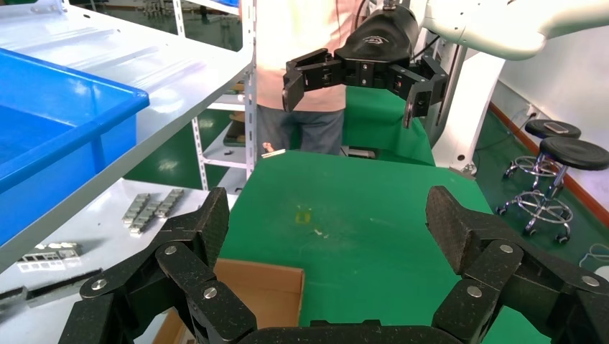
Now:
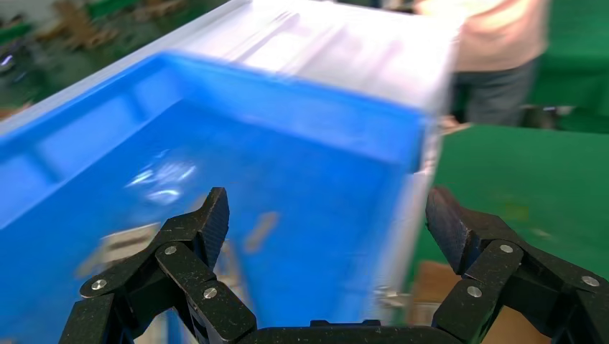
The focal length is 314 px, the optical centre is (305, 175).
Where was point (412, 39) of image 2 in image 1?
[210, 64]
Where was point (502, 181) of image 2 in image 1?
[301, 192]
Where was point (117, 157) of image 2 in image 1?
out of view
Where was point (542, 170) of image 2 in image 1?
[333, 184]
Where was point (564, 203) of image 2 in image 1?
[343, 207]
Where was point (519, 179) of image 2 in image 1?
[315, 191]
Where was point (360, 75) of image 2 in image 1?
[145, 81]
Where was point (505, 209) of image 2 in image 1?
[298, 213]
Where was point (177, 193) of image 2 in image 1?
out of view
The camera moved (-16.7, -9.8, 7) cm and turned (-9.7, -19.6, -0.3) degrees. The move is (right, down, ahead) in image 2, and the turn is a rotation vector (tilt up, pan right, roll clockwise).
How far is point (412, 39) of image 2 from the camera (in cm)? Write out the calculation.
In image 1: (210, 64)
Lens distortion: small
With the camera's turn undone = (210, 64) rotated by (9.7, 19.6, 0.3) degrees = (318, 6)
Shift in x = 318 - 412 = -94 px
Pixels from centre = 318 - 305 = 13 px
Depth = (focal length · move right - pixels from centre · move ahead) / shift = (314 · (-16.7) - 13 · 7) / (-94) = (-5243.8 - 91) / (-94) = -5334.8 / (-94) = 56.8 cm
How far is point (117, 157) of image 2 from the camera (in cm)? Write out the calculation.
In image 1: out of view, so can't triangulate
Depth ≈ 36.5 cm
